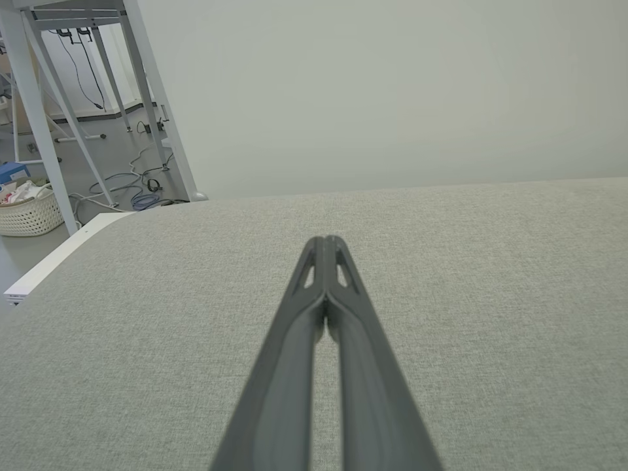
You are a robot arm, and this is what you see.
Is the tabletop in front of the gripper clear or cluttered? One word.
Clear
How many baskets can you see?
Just one
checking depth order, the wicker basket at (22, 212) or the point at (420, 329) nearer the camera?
The point at (420, 329).
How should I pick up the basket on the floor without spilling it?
Grip it firmly by the rim and keep it level, since it has loose things inside.
